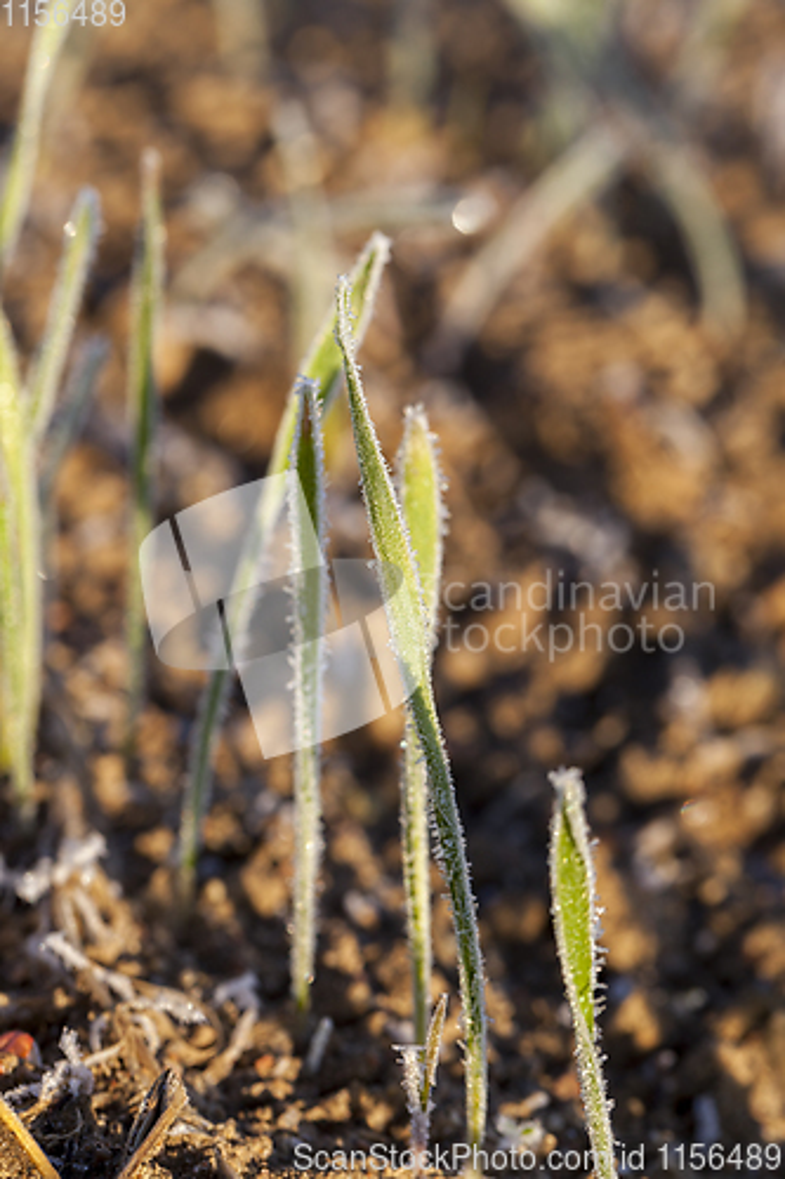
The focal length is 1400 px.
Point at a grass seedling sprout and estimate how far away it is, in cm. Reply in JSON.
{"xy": [423, 710], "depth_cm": 15.7}
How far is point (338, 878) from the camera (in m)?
0.23
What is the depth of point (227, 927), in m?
0.21
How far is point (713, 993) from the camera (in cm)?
22.3
